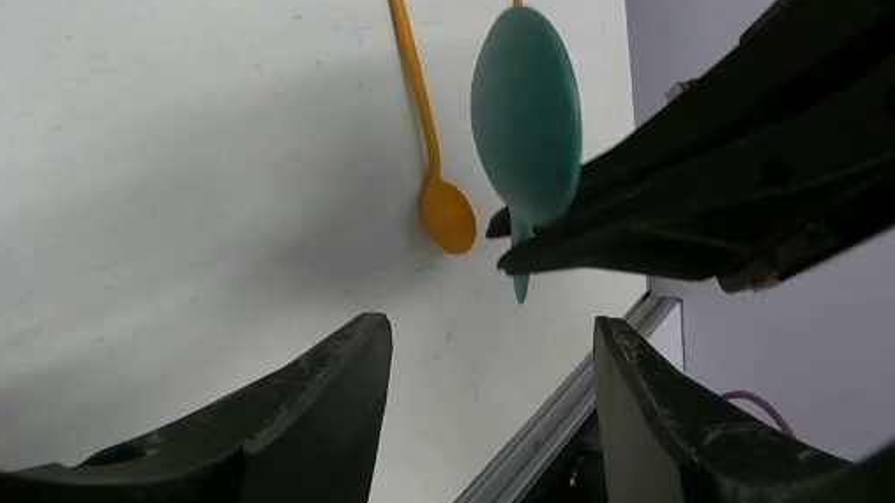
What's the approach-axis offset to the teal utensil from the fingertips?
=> 2.7 centimetres
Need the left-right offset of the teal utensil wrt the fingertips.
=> 0.7 centimetres right
